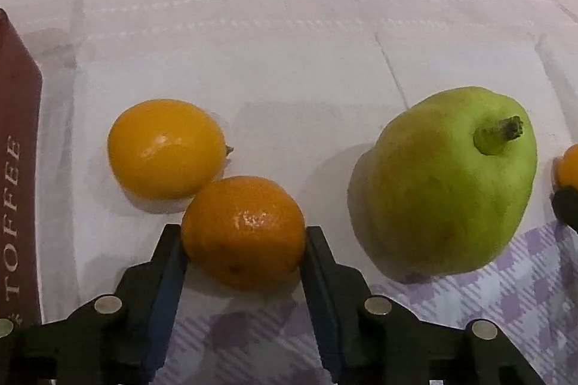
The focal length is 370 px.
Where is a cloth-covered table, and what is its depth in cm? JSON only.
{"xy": [240, 5], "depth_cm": 17.7}
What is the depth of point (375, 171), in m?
0.114
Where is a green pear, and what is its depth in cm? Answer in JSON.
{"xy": [443, 181], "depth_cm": 9.0}
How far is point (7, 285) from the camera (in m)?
0.094
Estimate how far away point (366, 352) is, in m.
0.064
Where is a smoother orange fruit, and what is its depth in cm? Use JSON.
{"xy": [166, 149], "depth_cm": 11.0}
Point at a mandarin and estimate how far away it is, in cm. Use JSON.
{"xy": [243, 233], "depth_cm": 9.8}
